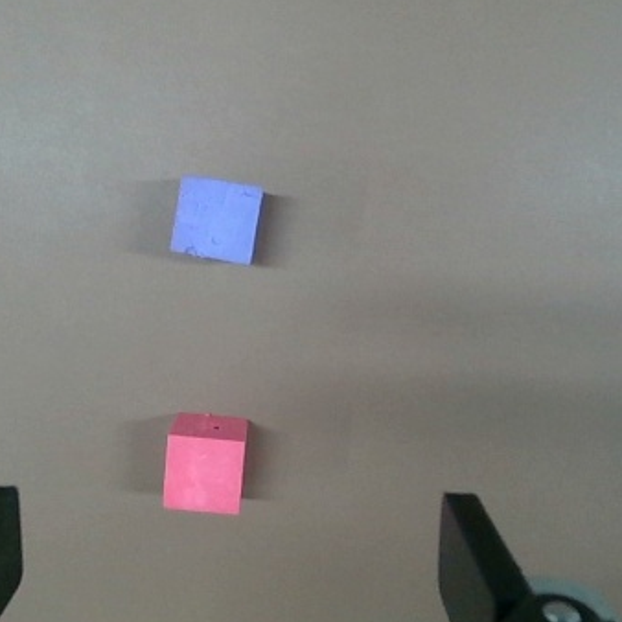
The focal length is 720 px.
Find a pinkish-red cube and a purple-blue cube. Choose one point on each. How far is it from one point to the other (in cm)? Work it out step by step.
Pinkish-red cube: pixel (207, 444), depth: about 54.6 cm
Purple-blue cube: pixel (216, 227), depth: about 53.5 cm
Offset across the image: about 16.6 cm
Depth offset = 54.6 - 53.5 = 1.1 cm
Distance = sqrt(offset across the image^2 + depth offset^2) = sqrt(16.6^2 + 1.1^2) = 16.6 cm
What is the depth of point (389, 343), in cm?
60.3
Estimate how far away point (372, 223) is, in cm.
59.6
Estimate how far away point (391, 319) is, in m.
0.601
